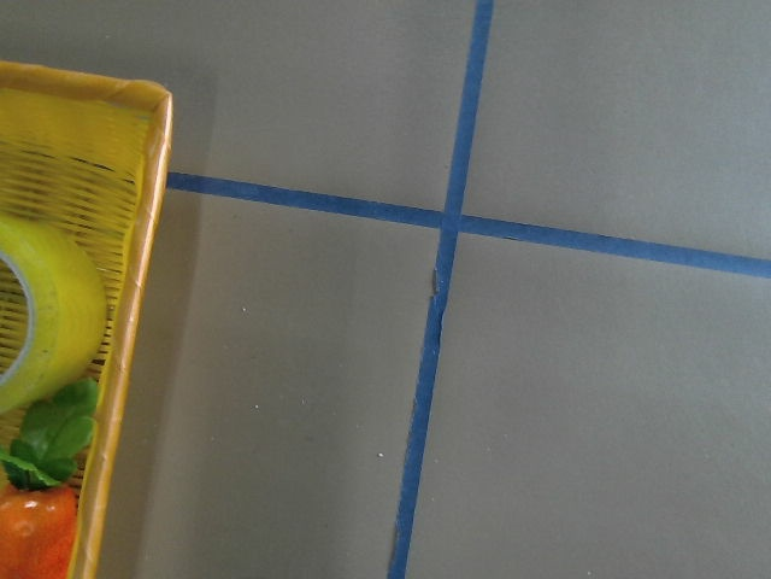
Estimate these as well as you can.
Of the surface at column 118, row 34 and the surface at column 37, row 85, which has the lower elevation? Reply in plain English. The surface at column 118, row 34 is lower.
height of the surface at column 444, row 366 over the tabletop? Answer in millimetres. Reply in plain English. Its height is 0 mm.
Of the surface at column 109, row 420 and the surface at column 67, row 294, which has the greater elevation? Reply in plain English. The surface at column 109, row 420 is higher.
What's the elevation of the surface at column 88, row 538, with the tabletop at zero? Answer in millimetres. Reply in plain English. Its height is 64 mm.
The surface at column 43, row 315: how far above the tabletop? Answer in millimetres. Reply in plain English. It's 53 mm up.
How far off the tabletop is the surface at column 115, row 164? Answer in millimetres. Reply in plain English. It's 16 mm up.
